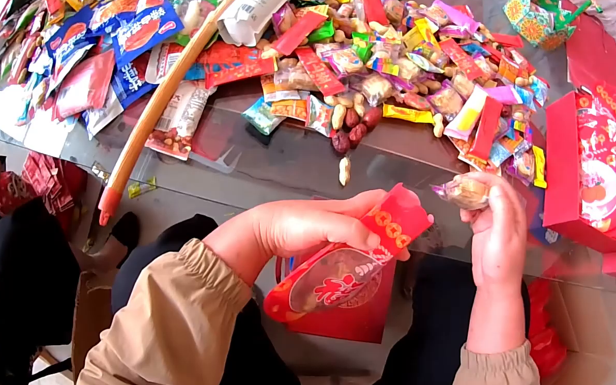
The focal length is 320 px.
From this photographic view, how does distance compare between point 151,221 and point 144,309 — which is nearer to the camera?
point 144,309

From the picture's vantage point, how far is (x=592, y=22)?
59.8 centimetres

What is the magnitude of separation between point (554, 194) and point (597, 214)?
3.75 inches

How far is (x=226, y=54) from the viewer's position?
452 millimetres

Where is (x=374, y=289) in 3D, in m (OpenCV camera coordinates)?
(0.127, 0.190, 0.594)

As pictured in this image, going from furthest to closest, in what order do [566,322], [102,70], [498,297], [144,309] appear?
1. [566,322]
2. [102,70]
3. [498,297]
4. [144,309]

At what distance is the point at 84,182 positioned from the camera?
763 mm

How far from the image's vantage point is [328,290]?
318 mm

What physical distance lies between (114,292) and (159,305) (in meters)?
0.134

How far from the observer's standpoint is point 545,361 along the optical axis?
67.2 cm

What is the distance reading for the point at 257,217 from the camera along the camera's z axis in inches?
11.52

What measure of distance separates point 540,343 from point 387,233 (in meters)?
0.817

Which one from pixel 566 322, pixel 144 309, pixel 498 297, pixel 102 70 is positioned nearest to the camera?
pixel 144 309

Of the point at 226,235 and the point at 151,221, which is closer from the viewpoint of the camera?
the point at 226,235

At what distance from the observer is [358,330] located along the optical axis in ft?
1.867

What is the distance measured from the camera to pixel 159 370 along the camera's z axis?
0.727 ft

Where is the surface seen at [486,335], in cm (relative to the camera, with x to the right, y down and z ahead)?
(19.5, 16.1, 29.0)

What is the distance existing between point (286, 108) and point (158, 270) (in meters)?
0.267

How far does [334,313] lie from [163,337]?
1.271ft

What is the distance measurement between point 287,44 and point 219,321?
373mm

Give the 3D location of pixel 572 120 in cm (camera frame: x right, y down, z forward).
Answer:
(45.3, -14.2, 40.7)

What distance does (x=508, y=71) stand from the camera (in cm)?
49.4
